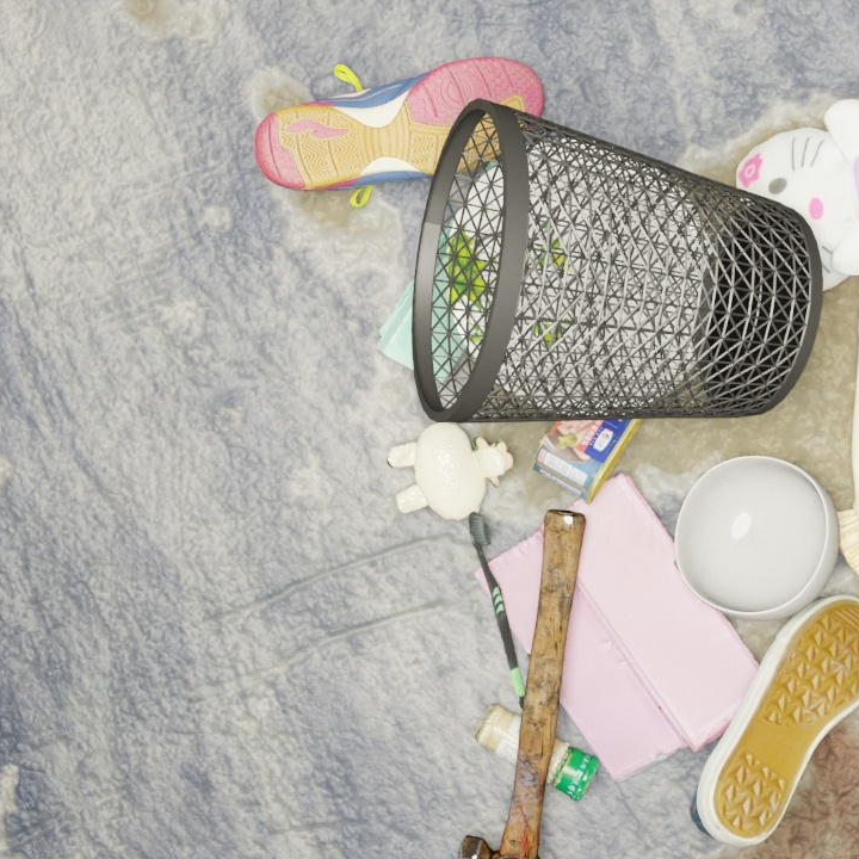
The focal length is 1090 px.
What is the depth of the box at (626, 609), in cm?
93.6
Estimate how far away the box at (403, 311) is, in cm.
94.0
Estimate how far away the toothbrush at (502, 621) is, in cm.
95.4
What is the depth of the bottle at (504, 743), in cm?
96.0
